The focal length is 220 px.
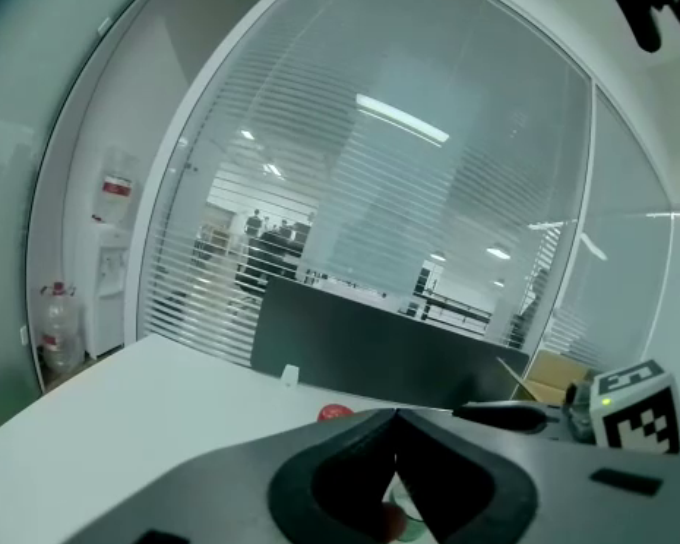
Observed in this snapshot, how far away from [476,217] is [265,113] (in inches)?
25.25

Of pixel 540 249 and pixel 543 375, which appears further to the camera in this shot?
pixel 540 249

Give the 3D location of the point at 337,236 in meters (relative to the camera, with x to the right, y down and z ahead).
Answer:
(-0.009, -0.091, 0.567)

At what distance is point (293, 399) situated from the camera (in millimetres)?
460

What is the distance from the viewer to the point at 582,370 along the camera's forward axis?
12.45 inches

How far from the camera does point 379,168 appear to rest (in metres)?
0.55

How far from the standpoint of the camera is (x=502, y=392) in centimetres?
51.8

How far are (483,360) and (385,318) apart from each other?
0.33 meters

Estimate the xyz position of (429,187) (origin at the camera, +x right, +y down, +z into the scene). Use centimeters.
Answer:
(23.3, -23.6, 55.3)

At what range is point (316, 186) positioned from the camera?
55.6 centimetres

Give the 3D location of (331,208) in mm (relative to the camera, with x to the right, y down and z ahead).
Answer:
(-25, -161, 562)

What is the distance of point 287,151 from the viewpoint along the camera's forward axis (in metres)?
0.54

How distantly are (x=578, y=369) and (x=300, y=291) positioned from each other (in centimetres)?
74.1

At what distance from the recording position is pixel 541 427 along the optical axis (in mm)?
106

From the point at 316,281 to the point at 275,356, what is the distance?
209 mm

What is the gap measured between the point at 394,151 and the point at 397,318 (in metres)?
0.44

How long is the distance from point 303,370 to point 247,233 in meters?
0.37

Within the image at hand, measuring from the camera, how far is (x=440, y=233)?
1.839ft

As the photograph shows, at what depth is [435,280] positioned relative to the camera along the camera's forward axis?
57.1 centimetres
